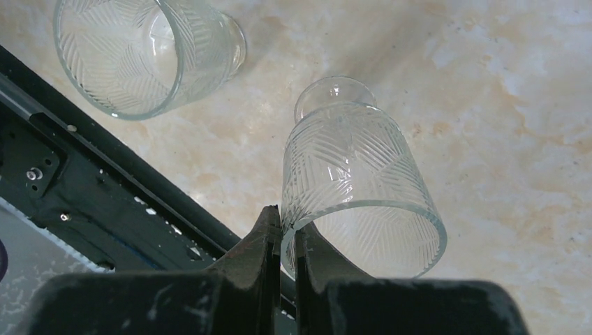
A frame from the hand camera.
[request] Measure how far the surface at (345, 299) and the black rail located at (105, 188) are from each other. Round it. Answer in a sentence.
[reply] In the real scene, the surface at (345, 299) and the black rail located at (105, 188) are separated by 35 centimetres, point to point.
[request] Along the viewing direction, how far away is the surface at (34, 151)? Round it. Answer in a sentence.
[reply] The z-distance from the camera to the surface at (34, 151) is 30 centimetres.
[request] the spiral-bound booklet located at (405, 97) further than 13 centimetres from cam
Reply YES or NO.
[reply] I can't see the spiral-bound booklet here.
